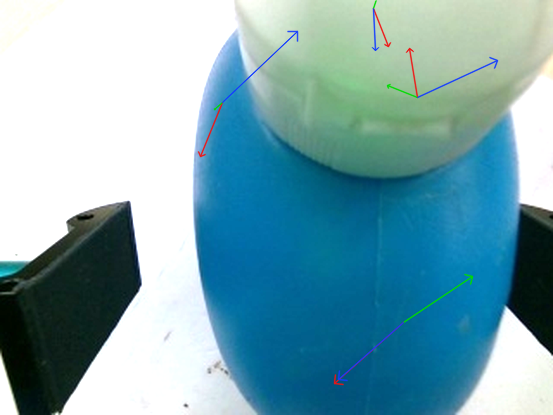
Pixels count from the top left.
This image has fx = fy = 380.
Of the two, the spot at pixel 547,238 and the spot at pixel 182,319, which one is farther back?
Of the spot at pixel 547,238 and the spot at pixel 182,319, the more remote from the camera is the spot at pixel 182,319.
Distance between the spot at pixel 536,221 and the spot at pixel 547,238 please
The straight-line distance between the spot at pixel 536,221 and the spot at pixel 547,238 is 4 millimetres.
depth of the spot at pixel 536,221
The distance from the camera to the spot at pixel 536,221 is 86 millimetres.
